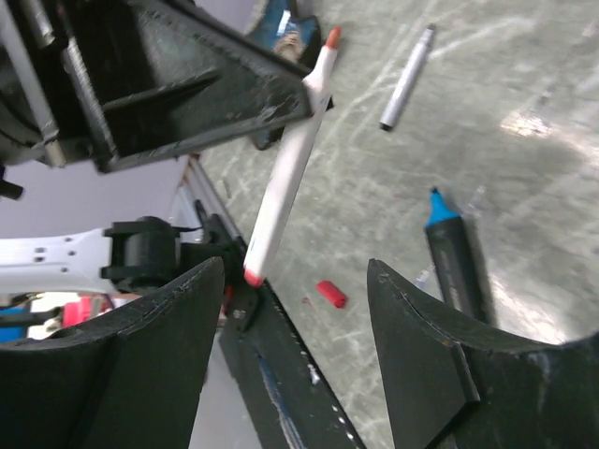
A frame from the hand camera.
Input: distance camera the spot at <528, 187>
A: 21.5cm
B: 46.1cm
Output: A
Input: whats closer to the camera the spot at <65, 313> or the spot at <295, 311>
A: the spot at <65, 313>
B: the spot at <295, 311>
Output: B
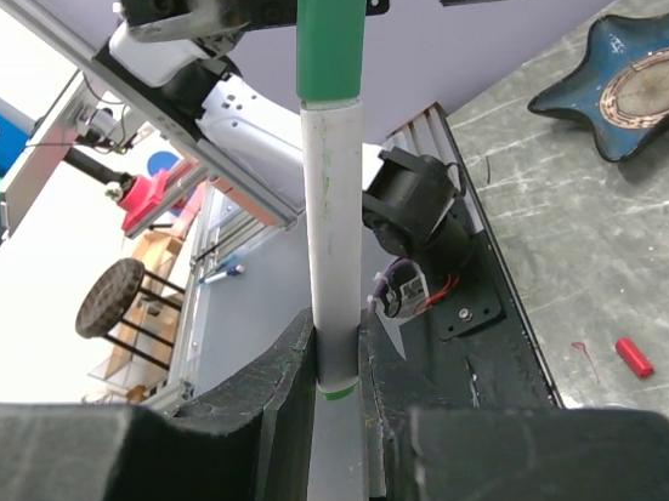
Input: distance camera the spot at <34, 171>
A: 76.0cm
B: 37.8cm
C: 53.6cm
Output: A
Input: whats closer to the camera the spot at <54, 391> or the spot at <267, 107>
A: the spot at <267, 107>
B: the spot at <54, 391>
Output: A
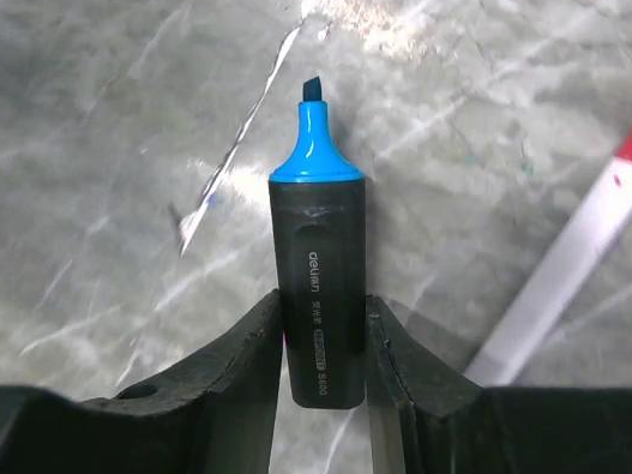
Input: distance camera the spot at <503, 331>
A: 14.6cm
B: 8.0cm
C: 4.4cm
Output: A
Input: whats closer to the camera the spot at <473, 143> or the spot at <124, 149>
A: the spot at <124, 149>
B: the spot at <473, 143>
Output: B
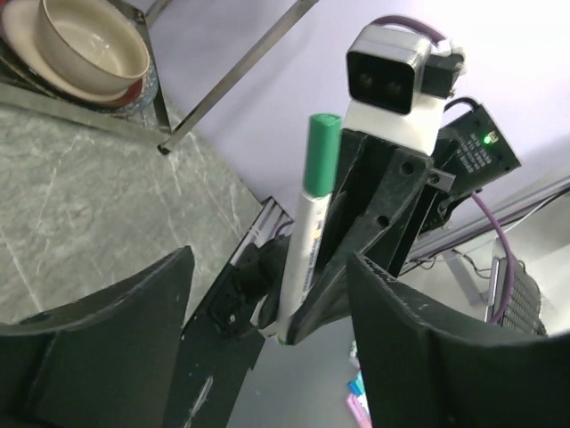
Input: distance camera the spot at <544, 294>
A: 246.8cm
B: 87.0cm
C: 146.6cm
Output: B
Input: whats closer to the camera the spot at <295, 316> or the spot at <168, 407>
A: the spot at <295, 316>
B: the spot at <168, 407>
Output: A
